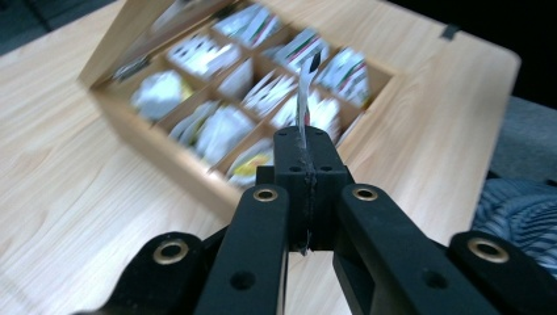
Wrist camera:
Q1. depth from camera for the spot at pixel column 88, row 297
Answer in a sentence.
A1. The spot at pixel column 88, row 297 has a depth from the camera of 9 inches.

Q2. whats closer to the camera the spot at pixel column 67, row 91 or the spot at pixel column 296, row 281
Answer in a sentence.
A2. Of the spot at pixel column 296, row 281 and the spot at pixel column 67, row 91, the one nearer the lens is the spot at pixel column 296, row 281.

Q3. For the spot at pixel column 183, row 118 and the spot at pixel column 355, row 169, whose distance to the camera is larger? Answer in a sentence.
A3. Comparing the spot at pixel column 183, row 118 with the spot at pixel column 355, row 169, the object at greater depth is the spot at pixel column 355, row 169.

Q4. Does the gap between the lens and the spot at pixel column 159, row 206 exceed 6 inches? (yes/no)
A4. yes

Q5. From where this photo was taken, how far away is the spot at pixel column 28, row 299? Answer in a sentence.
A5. The spot at pixel column 28, row 299 sits 9 inches from the camera.

